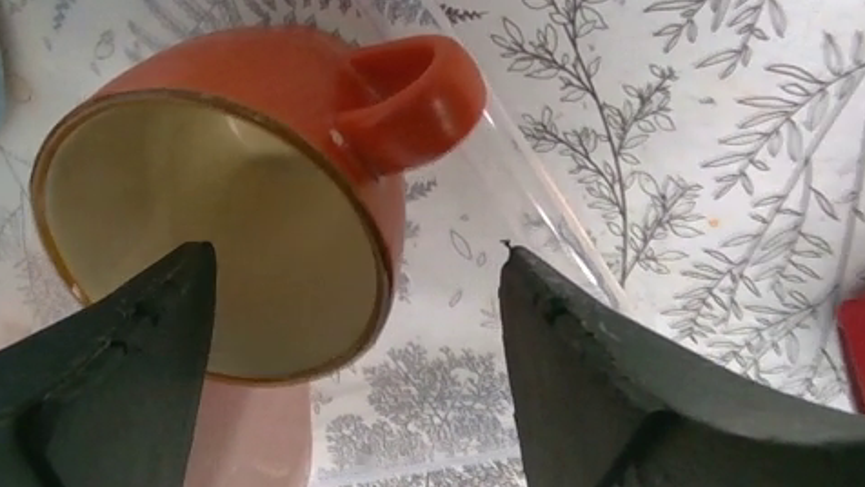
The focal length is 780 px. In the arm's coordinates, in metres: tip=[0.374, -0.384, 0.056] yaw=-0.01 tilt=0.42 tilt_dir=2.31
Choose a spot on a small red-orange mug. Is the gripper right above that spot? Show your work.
Small red-orange mug: at (229, 209)
Going straight down, the gripper lands at: (353, 259)
Offset right in the image ≈ -0.024 m
Offset up in the image ≈ 0.009 m
Image right, in the arm's axes = (cos(yaw), sin(yaw)) = (cos(-0.01), sin(-0.01)) = (1.000, -0.010)
Image up, in the arm's axes = (-sin(yaw), cos(yaw)) = (0.010, 1.000)
Move = offset right × image right + offset up × image up = -0.024 × (1.000, -0.010) + 0.009 × (0.010, 1.000) = (-0.024, 0.009) m
Goal = tip + move = (0.374, -0.384) + (-0.024, 0.009) = (0.350, -0.375) m
Length of the move = √((-0.024)² + 0.009²) = 0.026 m
Lined up (within 0.02 m)? 0.026 ≥ 0.02, so no
